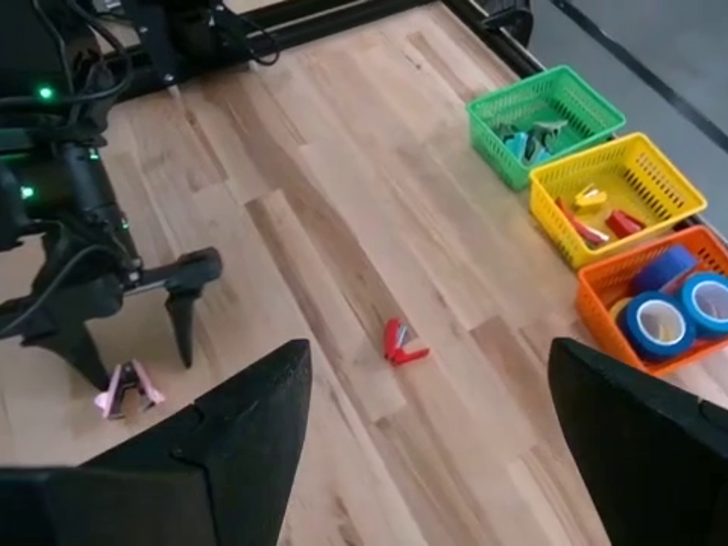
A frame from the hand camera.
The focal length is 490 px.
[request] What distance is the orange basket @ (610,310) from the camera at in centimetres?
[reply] 46.3 centimeters
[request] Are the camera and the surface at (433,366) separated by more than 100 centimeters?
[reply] no
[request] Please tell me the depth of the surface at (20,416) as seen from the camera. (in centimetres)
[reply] 44.3 centimeters
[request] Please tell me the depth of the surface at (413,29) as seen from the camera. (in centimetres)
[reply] 71.4 centimeters
